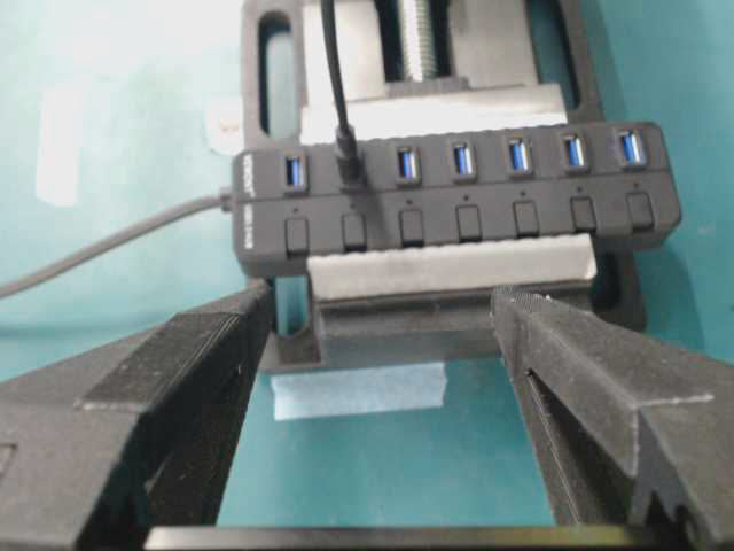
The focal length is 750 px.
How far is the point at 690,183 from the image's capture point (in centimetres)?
33.2

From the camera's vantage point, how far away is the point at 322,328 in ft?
0.875

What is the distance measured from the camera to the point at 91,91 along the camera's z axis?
35.7 centimetres

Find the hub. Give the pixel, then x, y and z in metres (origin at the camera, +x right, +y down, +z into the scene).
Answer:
[381, 300], at (0.006, 0.005, 0.261)

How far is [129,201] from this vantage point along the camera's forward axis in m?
0.337

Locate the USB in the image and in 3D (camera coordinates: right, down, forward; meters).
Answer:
(348, 161), at (-0.006, -0.044, 0.260)

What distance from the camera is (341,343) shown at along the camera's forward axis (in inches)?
10.72

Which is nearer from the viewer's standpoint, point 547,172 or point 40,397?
point 40,397

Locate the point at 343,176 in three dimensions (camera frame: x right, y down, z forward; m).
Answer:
(-0.007, -0.040, 0.270)

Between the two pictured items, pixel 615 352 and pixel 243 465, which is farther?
pixel 243 465

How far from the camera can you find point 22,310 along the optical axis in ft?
1.056

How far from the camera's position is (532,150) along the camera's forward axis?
0.277 meters

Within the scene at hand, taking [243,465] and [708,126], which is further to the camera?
[708,126]

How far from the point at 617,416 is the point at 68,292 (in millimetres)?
283

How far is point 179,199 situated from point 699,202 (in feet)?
0.759

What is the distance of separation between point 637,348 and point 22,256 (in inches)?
11.57

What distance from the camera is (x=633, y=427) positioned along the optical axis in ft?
0.285

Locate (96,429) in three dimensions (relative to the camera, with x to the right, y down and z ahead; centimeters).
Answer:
(-2.9, 1.5, 8.0)

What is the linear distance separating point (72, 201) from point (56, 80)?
0.066 meters
